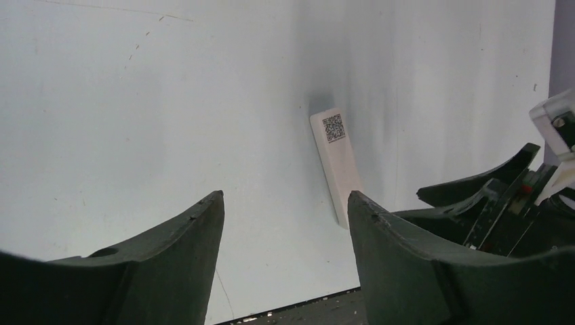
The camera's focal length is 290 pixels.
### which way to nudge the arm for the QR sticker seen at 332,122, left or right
right

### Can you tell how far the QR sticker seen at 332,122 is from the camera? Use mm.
341 mm

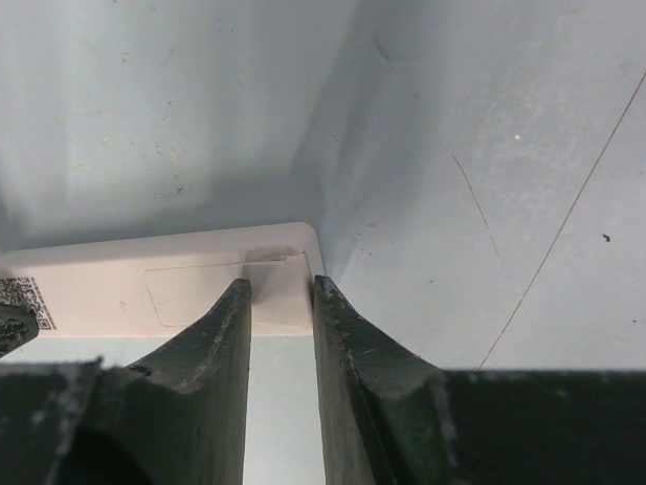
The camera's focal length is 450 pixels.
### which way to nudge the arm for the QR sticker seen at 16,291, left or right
left

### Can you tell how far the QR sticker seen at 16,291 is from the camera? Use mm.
185 mm

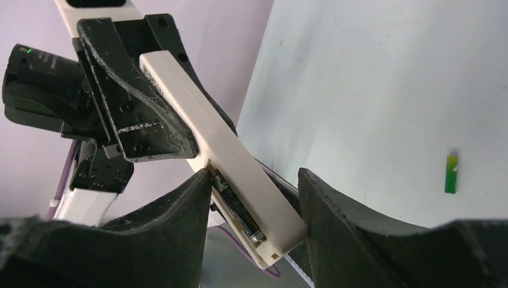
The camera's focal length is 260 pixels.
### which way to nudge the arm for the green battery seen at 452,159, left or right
right

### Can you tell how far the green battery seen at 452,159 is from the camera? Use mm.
300 mm

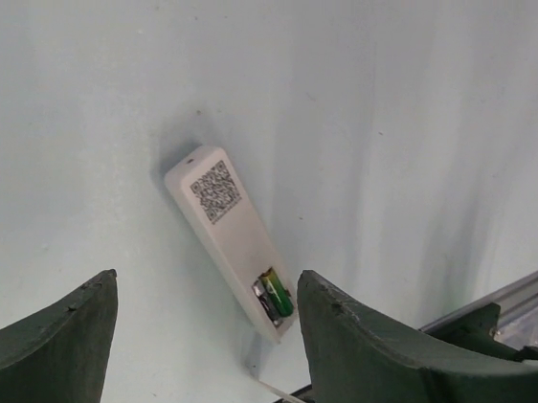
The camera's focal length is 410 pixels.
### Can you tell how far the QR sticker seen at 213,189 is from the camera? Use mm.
234 mm

